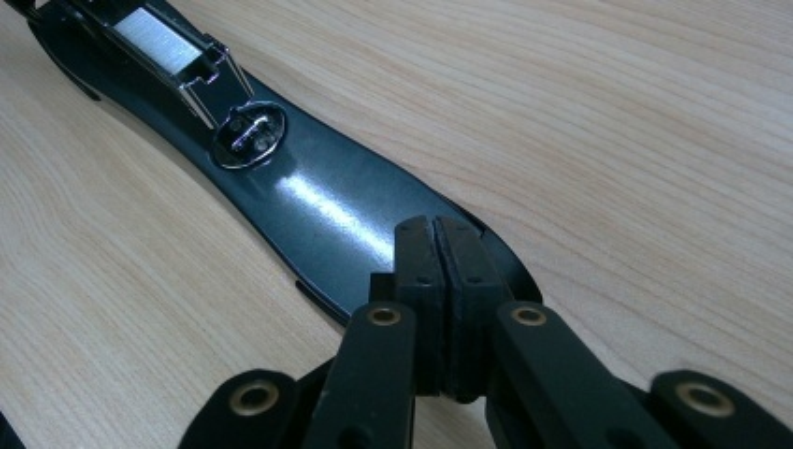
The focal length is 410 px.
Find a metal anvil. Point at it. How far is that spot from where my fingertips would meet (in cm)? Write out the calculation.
Where the fingertips would meet: pixel (428, 247), depth ≈ 11.2 cm
Metal anvil: pixel (249, 131), depth ≈ 14.0 cm
Forward = object depth - fingertip depth = 14.0 - 11.2 = 2.8 cm
Right of the fingertips ≈ -5.9 cm
Down from the fingertips ≈ -3.8 cm
Distance = sqrt(forward^2 + right^2 + down^2) = sqrt(2.8^2 + (-5.9)^2 + (-3.8)^2) = 7.6 cm
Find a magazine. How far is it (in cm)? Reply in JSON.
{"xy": [161, 42], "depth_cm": 12.4}
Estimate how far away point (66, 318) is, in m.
0.135
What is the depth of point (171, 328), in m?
0.130
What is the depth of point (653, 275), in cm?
12.3
